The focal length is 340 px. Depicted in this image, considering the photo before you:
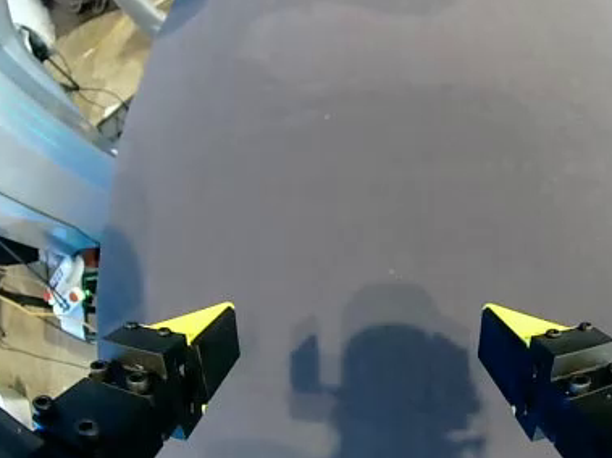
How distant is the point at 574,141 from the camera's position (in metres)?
0.22

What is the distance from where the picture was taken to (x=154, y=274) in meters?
0.29

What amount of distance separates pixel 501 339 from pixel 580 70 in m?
0.32

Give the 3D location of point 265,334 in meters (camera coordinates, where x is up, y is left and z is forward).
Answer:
(-0.082, 0.033, 0.254)

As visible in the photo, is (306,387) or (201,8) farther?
(201,8)

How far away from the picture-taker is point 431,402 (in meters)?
0.21

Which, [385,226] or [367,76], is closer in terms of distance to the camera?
[385,226]

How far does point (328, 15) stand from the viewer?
12.60 inches

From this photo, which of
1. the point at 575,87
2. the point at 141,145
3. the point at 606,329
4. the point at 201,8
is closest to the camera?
the point at 606,329

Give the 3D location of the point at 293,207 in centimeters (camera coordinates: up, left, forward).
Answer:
(1.7, 1.0, 27.3)

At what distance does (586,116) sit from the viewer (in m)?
0.22

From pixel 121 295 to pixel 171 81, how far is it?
9.55 inches

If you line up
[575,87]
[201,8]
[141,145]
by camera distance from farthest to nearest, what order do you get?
[201,8], [141,145], [575,87]

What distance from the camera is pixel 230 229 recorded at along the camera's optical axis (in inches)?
11.12

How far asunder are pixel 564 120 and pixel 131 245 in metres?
0.43

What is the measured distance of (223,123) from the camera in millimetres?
313

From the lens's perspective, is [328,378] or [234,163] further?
[234,163]

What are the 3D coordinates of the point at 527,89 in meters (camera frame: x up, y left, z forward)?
(0.126, -0.202, 0.245)

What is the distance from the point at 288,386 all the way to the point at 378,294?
3.90 inches

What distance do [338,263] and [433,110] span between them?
153 mm

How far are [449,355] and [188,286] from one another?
0.706 ft

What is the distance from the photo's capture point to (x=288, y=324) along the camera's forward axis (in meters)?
0.25

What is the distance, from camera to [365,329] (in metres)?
0.24
